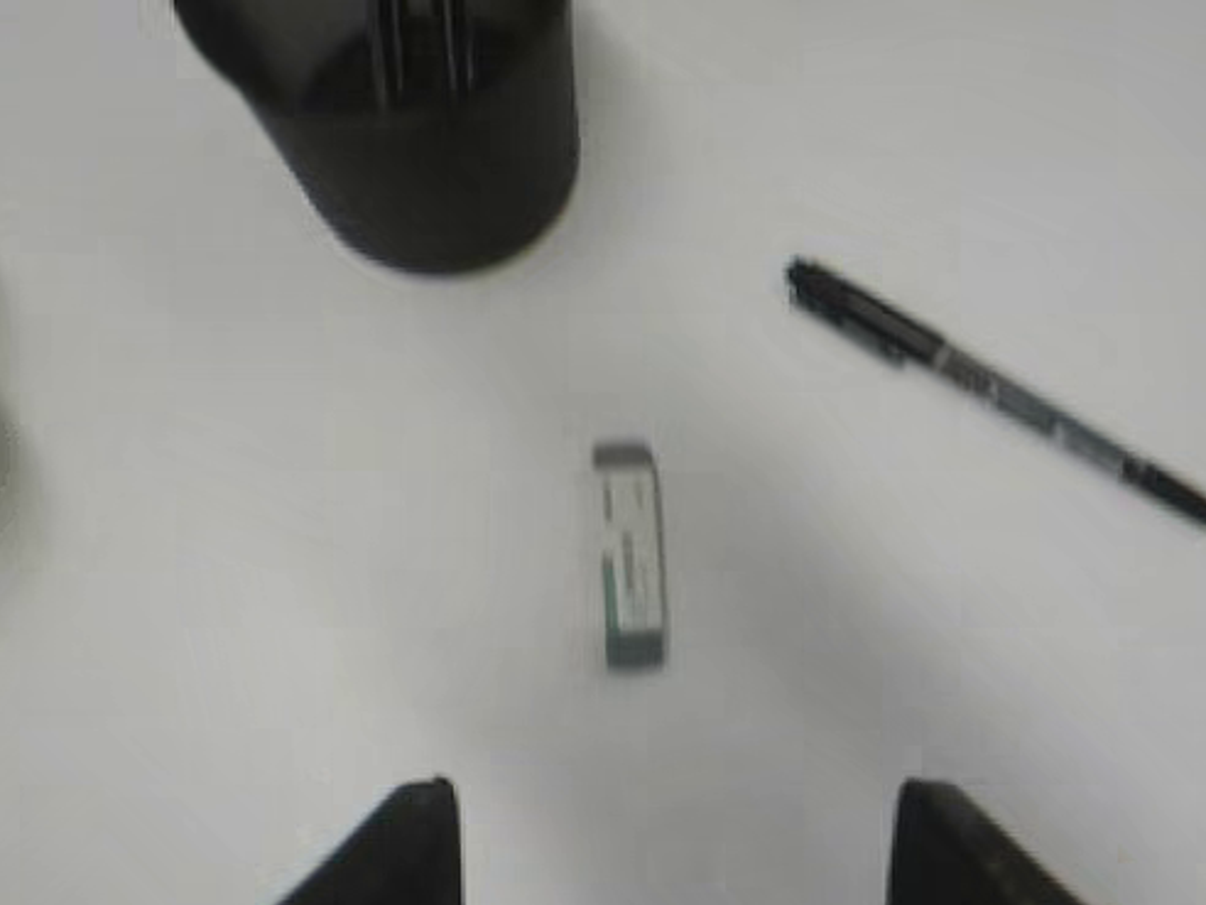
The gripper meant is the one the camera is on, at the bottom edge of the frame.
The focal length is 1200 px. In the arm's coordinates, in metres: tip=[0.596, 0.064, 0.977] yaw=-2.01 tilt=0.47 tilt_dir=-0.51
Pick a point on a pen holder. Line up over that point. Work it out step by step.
Pen holder: pixel (437, 126)
Spot straight below the gripper: (643, 753)
Offset right in the picture ≈ -0.052 m
Offset up in the picture ≈ 0.151 m
Picture right, in the arm's axes = (cos(yaw), sin(yaw)) = (cos(-2.01), sin(-2.01)) = (-0.425, -0.905)
Picture up, in the arm's axes = (-sin(yaw), cos(yaw)) = (0.905, -0.425)
Move = offset right × picture right + offset up × picture up = -0.052 × (-0.425, -0.905) + 0.151 × (0.905, -0.425) = (0.159, -0.017) m
Target = tip + move = (0.596, 0.064) + (0.159, -0.017) = (0.755, 0.047) m
Length of the move = √(0.159² + (-0.017)²) = 0.160 m
Lined up before the move (within 0.02 m)? 0.160 ≥ 0.02, so no
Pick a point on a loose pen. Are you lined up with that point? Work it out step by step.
Loose pen: pixel (1003, 391)
Spot straight below the gripper: (643, 753)
Offset right in the picture ≈ 0.098 m
Offset up in the picture ≈ 0.100 m
Picture right, in the arm's axes = (cos(yaw), sin(yaw)) = (cos(-2.01), sin(-2.01)) = (-0.425, -0.905)
Picture up, in the arm's axes = (-sin(yaw), cos(yaw)) = (0.905, -0.425)
Move = offset right × picture right + offset up × picture up = 0.098 × (-0.425, -0.905) + 0.100 × (0.905, -0.425) = (0.049, -0.131) m
Target = tip + move = (0.596, 0.064) + (0.049, -0.131) = (0.645, -0.067) m
Length of the move = √(0.049² + (-0.131)²) = 0.140 m
Lined up (within 0.02 m)? 0.140 ≥ 0.02, so no
